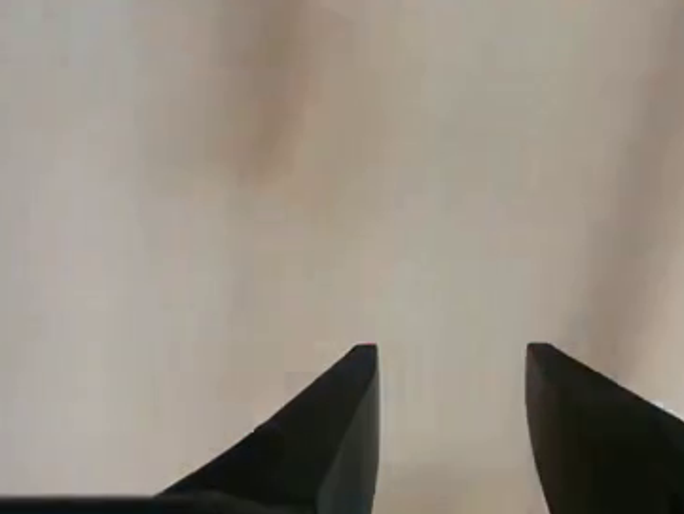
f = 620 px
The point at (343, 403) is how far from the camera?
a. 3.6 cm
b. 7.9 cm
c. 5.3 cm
b
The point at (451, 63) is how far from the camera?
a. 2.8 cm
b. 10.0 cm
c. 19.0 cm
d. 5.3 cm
c
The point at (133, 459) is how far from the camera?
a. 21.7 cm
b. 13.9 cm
a
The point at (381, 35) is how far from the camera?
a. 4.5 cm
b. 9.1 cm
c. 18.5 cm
c
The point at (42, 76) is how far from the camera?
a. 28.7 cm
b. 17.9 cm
b
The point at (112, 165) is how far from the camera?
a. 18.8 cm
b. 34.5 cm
a
